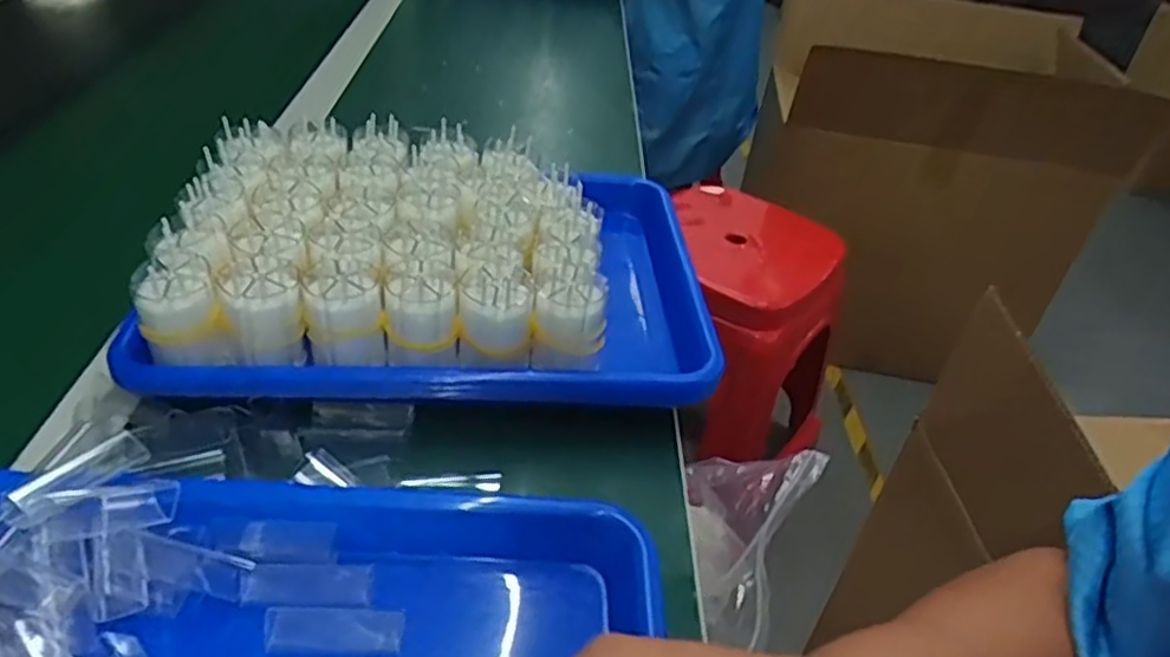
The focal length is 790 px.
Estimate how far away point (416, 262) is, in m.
0.466
